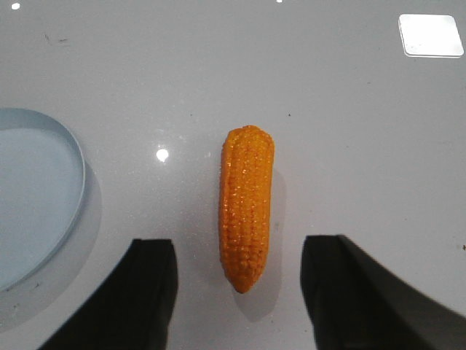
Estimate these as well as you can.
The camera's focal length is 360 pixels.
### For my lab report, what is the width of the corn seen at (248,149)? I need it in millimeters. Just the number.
38

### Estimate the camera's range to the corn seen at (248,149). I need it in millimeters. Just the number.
291

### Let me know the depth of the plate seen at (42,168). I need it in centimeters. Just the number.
33.8

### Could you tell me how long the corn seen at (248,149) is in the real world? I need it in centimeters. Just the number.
13.3

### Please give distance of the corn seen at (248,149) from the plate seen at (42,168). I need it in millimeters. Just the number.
197

